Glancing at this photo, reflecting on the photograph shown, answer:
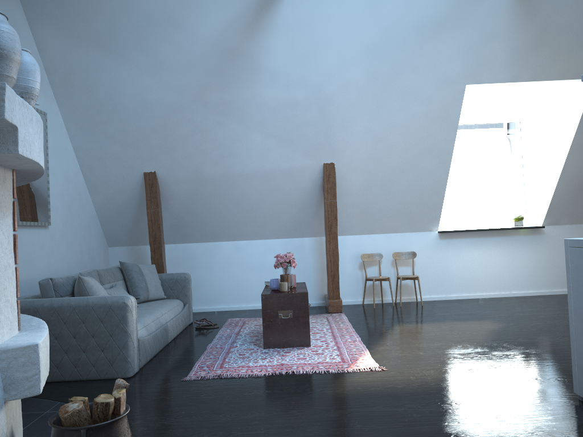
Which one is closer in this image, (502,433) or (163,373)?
(502,433)

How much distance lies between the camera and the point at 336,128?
593 cm

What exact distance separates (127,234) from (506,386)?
17.1 ft

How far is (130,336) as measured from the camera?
381cm

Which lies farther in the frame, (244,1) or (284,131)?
(284,131)

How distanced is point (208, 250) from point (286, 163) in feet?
5.69

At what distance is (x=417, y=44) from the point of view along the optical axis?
533 centimetres

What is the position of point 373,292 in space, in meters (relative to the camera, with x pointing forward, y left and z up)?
(6.55, -1.07, -0.96)

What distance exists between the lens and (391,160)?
624cm

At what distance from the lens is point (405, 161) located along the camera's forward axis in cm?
626

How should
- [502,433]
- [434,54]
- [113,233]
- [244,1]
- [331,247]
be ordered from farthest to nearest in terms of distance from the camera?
[113,233]
[331,247]
[434,54]
[244,1]
[502,433]

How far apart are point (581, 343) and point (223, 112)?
425 centimetres

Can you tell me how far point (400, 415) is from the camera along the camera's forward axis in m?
2.77

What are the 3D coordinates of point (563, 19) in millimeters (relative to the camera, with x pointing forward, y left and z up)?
(5214, -2807, 2061)

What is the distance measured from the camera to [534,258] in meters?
6.99

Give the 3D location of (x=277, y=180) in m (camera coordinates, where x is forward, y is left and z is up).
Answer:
(6.37, 0.18, 0.48)

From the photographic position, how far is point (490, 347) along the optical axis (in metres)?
4.19

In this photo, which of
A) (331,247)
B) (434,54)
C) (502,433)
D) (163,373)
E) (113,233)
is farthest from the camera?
(113,233)

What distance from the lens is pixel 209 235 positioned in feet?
22.7

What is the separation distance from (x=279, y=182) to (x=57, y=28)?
2.95 metres

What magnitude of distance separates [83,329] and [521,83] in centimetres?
515

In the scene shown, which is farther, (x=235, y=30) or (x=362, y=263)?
(x=362, y=263)

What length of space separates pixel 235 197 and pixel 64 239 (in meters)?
2.09
